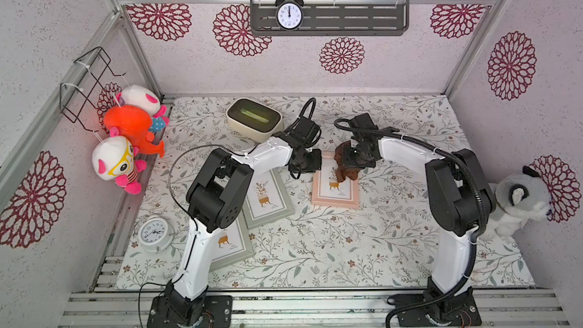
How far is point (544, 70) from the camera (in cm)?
81.9
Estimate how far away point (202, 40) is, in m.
1.08
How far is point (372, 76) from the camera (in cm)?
122.4
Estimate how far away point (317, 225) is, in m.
0.90
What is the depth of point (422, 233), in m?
0.89
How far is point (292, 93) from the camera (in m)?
1.26
